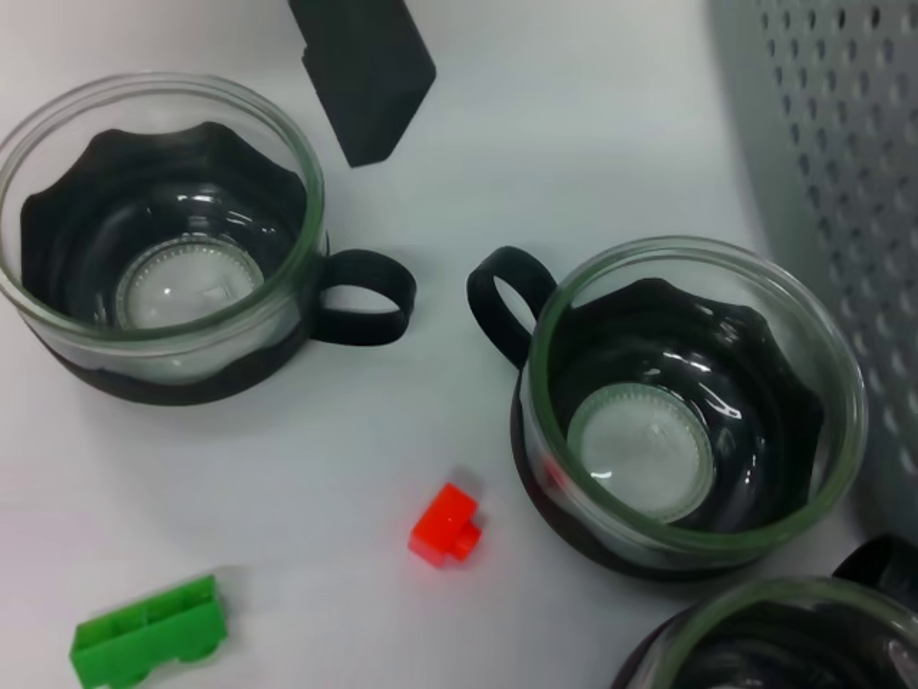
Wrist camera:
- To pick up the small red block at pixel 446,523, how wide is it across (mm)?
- 15 millimeters.
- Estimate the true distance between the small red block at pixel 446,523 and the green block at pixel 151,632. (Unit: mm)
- 69 millimeters.
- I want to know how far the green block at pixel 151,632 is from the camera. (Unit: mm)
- 191 millimeters.
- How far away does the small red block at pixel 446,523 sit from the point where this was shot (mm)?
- 207 millimeters.
